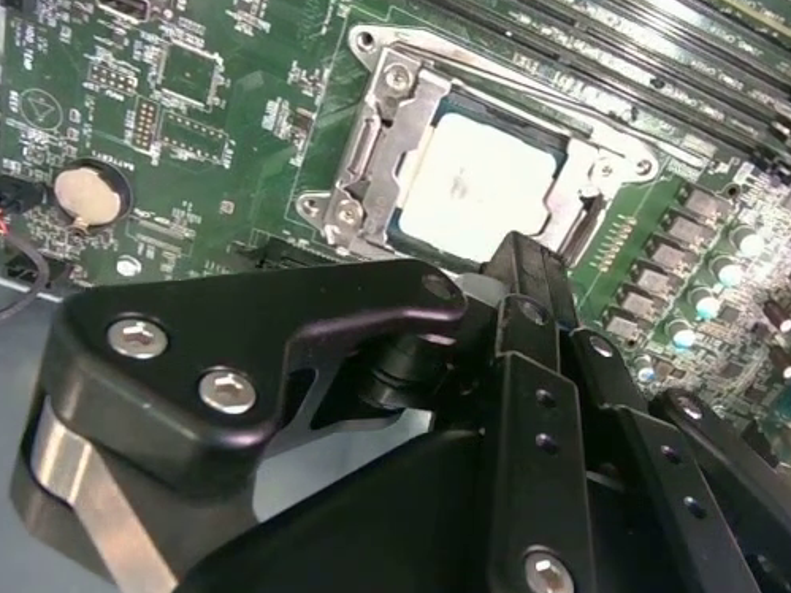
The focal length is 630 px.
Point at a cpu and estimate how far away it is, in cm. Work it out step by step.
Pixel: (474, 189)
Opposite edges: (448, 251), (504, 133)
Apparent size = √((504 − 448)² + (251 − 133)²) = 131 px
Physical size ≈ 4.3 cm
Distance from the camera = focal length × physical size / apparent size = 630 × 4.3 / 131 = 20.7 cm
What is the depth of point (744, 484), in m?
0.102
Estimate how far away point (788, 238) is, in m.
0.220
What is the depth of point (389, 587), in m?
0.063
